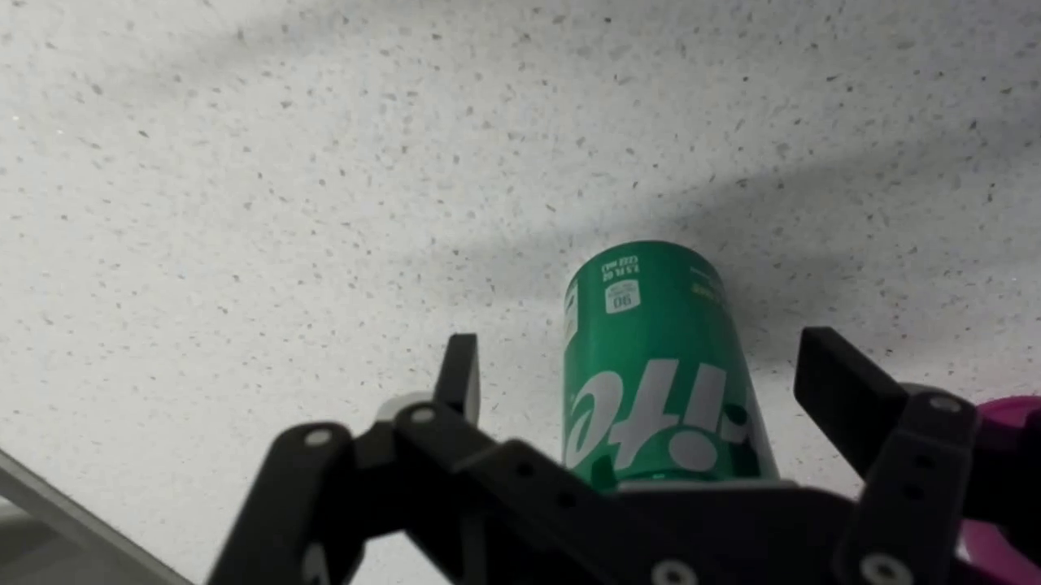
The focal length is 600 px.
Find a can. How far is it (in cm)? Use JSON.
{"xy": [655, 329], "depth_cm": 17.8}
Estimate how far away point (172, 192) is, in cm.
21.5
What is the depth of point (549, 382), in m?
0.264
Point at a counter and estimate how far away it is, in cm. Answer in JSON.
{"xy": [285, 202], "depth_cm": 21.3}
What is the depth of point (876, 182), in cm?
19.0
